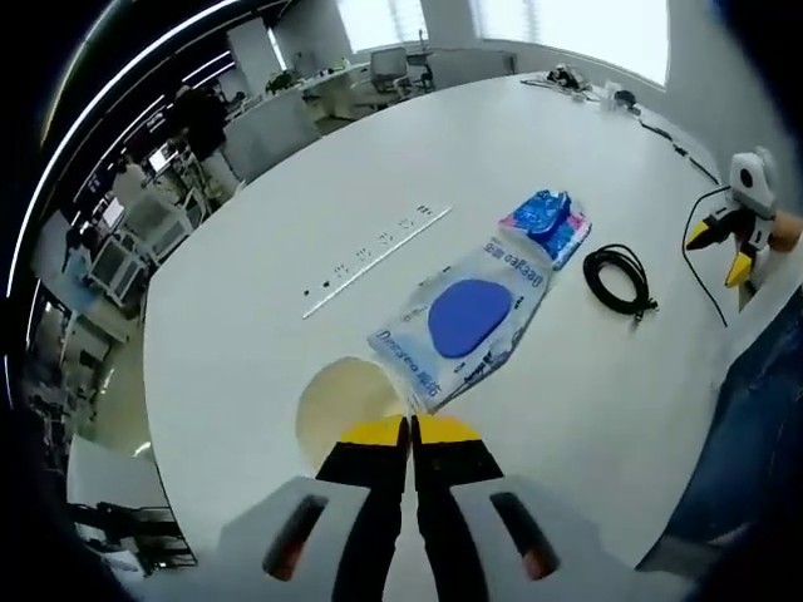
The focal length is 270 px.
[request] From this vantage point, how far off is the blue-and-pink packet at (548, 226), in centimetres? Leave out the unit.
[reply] 32.4
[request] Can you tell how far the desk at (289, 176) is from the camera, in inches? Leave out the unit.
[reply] 24.2
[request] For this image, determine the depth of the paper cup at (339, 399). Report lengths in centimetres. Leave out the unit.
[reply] 13.3
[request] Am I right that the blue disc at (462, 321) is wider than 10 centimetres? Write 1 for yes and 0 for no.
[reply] 0
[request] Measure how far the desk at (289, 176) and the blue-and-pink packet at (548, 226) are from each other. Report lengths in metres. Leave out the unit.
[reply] 0.643
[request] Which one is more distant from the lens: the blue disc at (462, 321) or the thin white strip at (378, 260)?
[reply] thin white strip
